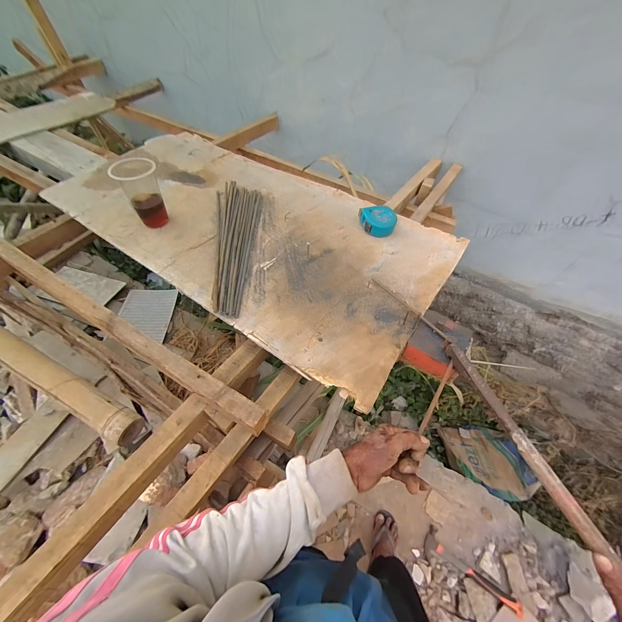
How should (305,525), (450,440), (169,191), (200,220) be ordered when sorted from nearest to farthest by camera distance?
(305,525) < (200,220) < (169,191) < (450,440)

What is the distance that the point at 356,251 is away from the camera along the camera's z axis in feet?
2.167

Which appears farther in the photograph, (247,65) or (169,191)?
(247,65)

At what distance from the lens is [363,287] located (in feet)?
1.948

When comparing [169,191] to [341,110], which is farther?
[341,110]

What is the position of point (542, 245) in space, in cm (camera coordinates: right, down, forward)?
(93.8, -26.5, 114.6)

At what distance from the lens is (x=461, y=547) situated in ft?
3.603

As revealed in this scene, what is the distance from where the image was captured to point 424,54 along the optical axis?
3.100ft

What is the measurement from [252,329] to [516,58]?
1.100 m

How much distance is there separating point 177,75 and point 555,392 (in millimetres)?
2602

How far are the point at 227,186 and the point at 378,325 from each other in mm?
576

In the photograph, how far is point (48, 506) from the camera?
99.9cm

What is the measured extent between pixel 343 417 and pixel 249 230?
1050 mm

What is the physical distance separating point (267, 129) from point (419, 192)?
823 millimetres

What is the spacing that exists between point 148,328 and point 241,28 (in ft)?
4.877

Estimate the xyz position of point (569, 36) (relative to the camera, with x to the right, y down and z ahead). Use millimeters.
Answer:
(689, -730, 754)

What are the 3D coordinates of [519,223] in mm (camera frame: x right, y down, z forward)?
(836, -349, 1134)

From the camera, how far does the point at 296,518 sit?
351 millimetres

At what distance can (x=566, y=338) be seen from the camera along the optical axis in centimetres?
131.2

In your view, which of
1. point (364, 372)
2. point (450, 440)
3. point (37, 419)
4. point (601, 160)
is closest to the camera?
point (364, 372)

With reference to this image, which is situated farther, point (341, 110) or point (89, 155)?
point (341, 110)

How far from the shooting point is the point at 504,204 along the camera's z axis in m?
1.113

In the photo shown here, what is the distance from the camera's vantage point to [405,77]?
3.347 feet
